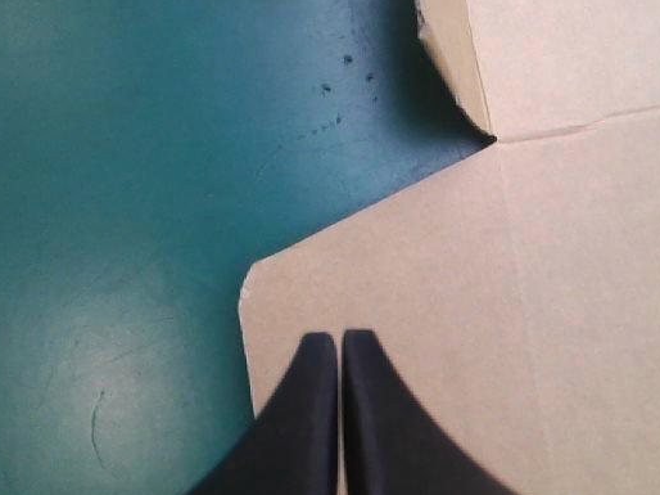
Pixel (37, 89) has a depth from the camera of 24 cm.
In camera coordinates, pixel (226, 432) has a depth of 24 cm.
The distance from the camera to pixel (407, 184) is 23 cm.
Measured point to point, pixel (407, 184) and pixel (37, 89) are 14 cm apart.
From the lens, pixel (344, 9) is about 23 cm away.
